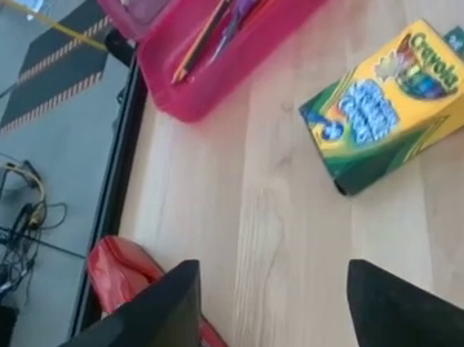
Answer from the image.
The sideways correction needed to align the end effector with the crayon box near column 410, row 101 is 0.090 m to the right.
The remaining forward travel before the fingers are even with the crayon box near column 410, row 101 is 0.154 m.
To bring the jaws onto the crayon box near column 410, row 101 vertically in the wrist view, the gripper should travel 0.031 m up.
